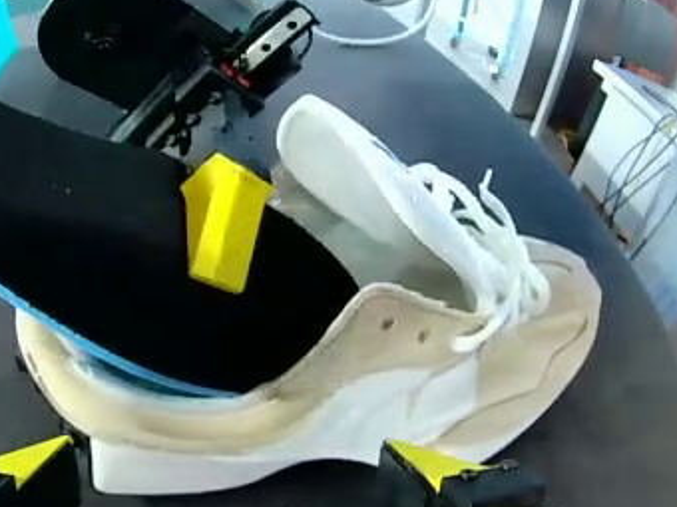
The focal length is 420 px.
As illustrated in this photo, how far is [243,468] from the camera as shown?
155 millimetres

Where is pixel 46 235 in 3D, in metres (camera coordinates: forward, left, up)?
(0.089, 0.074, 0.006)

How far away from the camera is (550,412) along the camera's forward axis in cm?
21.8

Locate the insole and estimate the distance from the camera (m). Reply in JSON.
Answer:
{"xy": [16, 187], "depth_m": 0.088}

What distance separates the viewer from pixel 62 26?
13.5 cm

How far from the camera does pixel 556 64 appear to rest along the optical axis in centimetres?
160.7

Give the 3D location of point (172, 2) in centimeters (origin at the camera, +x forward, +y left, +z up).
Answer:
(14.7, 6.3, 11.0)

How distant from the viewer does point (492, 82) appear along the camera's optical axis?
7.775 feet

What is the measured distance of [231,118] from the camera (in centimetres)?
15.7

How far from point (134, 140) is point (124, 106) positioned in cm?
2.0

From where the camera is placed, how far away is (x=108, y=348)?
91 mm

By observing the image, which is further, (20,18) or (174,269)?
(20,18)

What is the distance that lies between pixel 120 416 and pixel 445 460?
3.54 inches

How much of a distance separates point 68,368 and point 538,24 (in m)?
2.129

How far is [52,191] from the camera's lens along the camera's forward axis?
0.315ft

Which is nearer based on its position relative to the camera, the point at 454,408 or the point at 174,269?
the point at 174,269

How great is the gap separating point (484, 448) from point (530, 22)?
6.868ft

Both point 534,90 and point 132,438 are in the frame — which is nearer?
point 132,438
